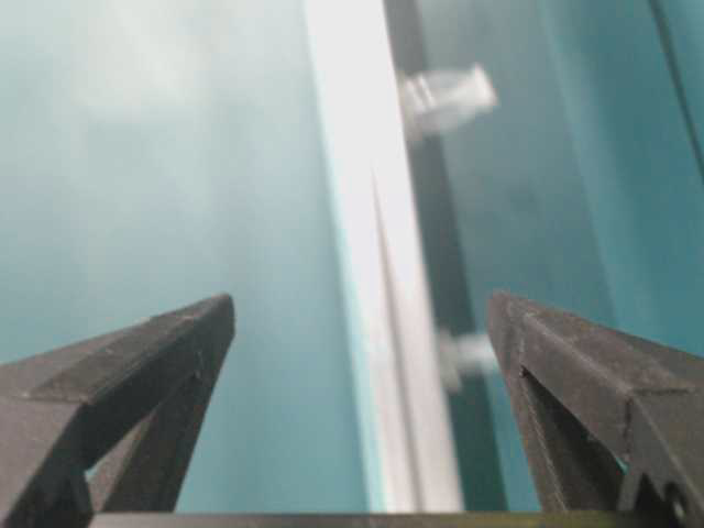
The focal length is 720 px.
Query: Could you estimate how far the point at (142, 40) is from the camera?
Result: 44.4 cm
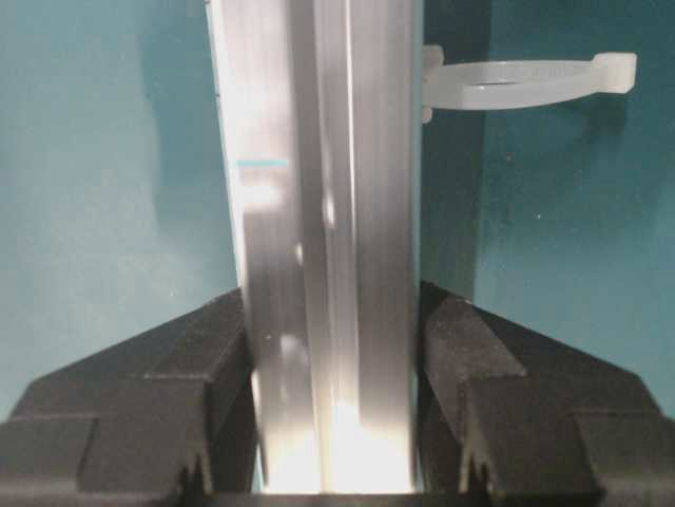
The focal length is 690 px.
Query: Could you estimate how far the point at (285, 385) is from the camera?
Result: 11.9 cm
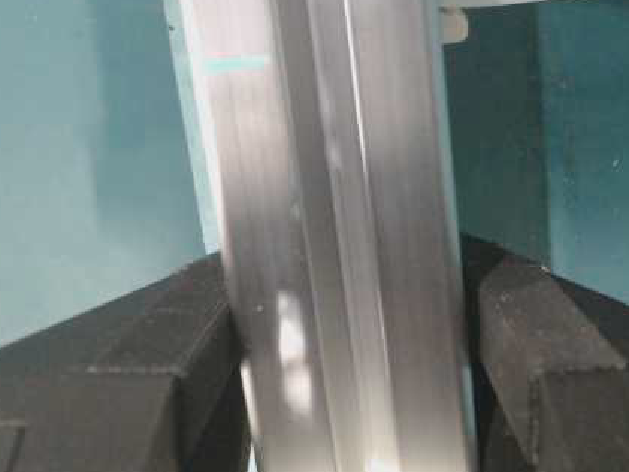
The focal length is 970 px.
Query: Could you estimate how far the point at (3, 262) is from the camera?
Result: 18.4 cm
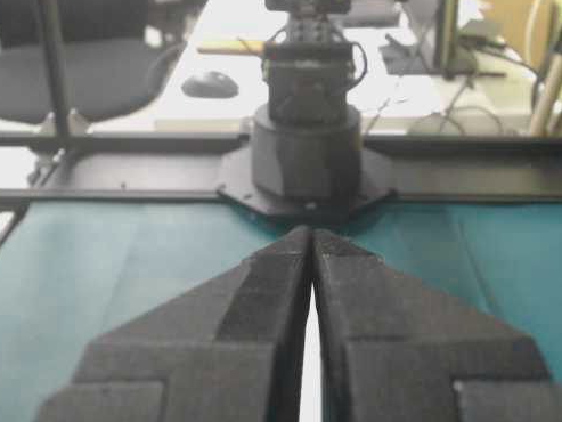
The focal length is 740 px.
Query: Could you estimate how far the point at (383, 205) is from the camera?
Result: 76.2 cm
